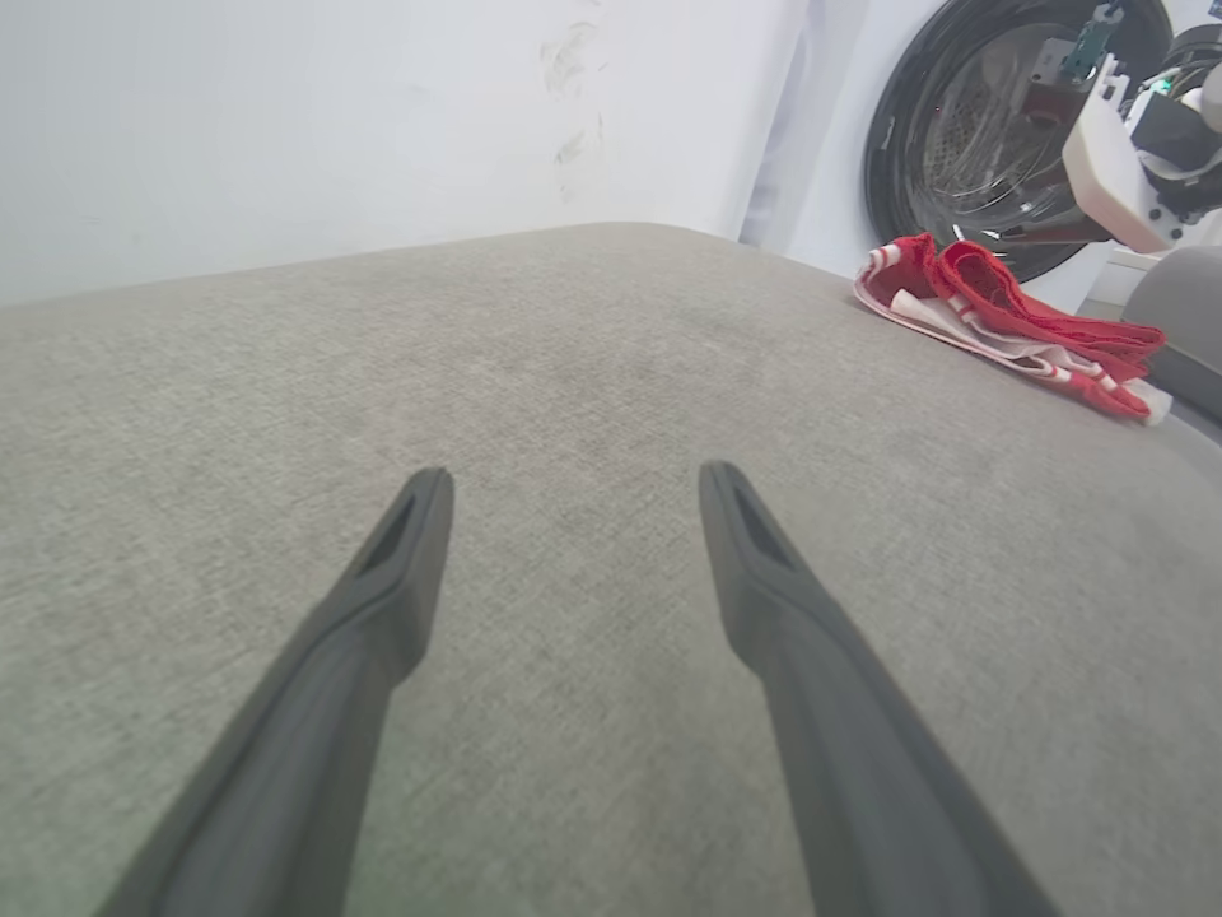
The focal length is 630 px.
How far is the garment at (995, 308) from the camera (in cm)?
34.5
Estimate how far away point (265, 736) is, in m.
0.06
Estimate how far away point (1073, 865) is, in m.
0.12
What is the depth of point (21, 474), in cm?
14.4
